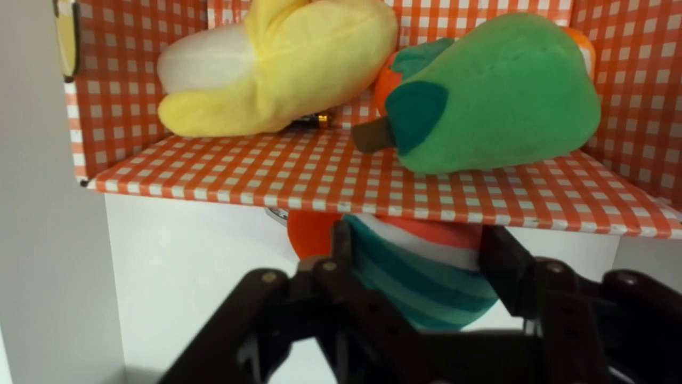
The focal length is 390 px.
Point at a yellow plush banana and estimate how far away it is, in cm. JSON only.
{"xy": [266, 70], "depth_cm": 18.5}
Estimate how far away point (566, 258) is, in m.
0.264
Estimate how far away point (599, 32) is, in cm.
19.6
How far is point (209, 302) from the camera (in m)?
0.318
